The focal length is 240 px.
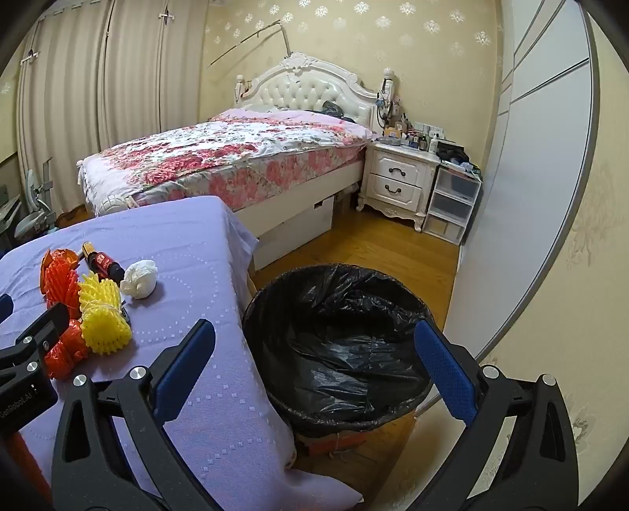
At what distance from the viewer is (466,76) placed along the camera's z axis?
4.067ft

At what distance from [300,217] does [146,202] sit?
2.832ft

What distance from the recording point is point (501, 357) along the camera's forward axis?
298 mm

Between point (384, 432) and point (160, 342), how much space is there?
2.491 ft

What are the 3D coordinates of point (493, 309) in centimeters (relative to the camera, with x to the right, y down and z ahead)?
(42.3, 13.2, 45.2)

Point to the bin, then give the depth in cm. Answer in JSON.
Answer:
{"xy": [337, 346], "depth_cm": 38.6}

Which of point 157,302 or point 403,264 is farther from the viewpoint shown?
point 403,264

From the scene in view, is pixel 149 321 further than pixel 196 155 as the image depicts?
No

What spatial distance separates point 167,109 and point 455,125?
3.09 metres

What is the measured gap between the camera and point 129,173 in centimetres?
56.8

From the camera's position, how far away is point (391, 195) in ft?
5.48

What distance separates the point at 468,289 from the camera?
2.667 feet

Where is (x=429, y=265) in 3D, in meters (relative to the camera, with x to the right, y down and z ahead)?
(0.702, 0.074, 1.373)

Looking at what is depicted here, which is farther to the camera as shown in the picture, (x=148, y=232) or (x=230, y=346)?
(x=148, y=232)

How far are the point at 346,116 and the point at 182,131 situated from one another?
1370 mm

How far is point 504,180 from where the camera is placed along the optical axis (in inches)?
27.51

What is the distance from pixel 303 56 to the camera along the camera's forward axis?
1.77m

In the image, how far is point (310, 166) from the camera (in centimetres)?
117.7
